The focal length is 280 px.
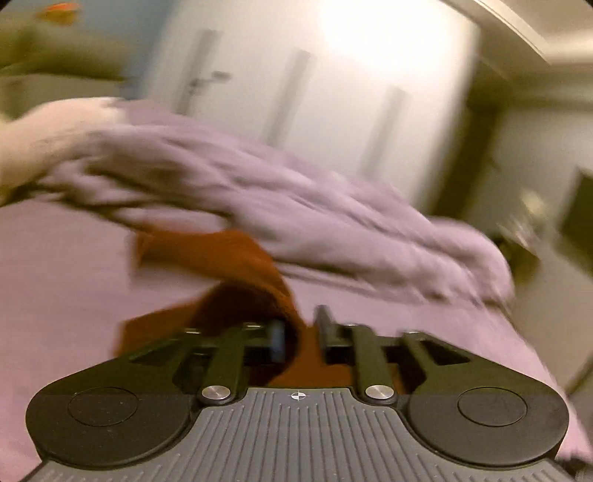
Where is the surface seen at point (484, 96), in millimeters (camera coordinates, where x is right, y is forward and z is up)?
(2523, 2654, 1979)

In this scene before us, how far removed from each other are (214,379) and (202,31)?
252.9 cm

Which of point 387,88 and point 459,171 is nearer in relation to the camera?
point 387,88

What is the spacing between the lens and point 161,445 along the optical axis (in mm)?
40

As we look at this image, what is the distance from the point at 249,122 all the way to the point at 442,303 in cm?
190.9

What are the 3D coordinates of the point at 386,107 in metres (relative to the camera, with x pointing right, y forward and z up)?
(0.709, 1.898, 1.070)

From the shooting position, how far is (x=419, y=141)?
6.502 ft

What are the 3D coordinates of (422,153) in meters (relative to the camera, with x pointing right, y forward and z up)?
(1.033, 2.016, 0.743)

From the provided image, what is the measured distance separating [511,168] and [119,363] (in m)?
3.20

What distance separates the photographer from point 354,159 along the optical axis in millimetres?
2086

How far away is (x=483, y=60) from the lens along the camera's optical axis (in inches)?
79.16

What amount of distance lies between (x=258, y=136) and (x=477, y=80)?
9.538 ft

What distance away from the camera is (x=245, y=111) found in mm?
1968

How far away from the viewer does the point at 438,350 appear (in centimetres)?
7.8

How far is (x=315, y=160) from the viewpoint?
2106 mm

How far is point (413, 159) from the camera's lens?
6.698ft

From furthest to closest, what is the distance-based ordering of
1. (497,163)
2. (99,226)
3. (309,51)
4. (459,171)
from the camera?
1. (459,171)
2. (497,163)
3. (309,51)
4. (99,226)

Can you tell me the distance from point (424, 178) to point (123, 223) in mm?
2204

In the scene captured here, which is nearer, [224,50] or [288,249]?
[288,249]

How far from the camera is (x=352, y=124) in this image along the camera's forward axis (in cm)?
197.5

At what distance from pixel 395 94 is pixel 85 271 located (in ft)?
7.34

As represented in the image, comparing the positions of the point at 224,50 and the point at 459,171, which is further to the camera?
the point at 459,171

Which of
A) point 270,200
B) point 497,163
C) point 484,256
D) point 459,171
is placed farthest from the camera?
point 459,171
